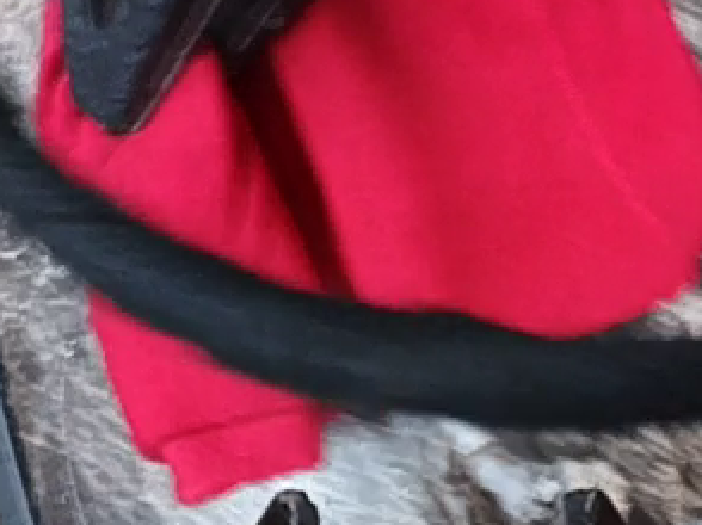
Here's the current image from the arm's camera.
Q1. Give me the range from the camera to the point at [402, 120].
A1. About 13 centimeters.

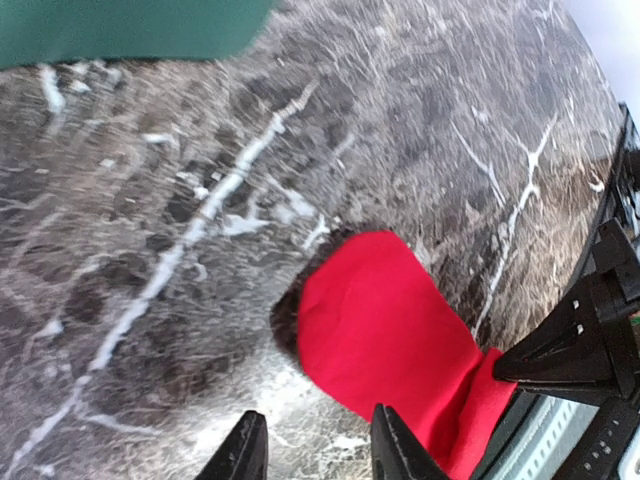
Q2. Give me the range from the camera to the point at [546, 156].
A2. About 25 centimeters.

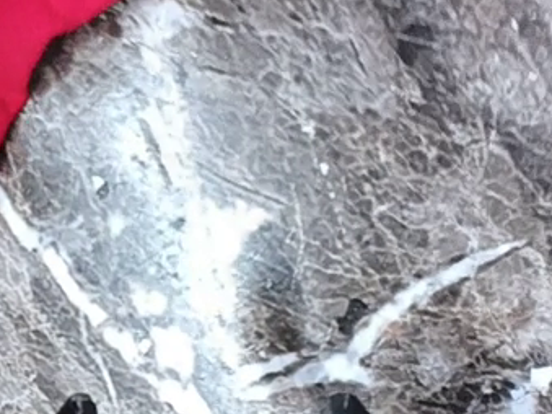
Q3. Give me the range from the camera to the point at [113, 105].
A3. About 13 centimeters.

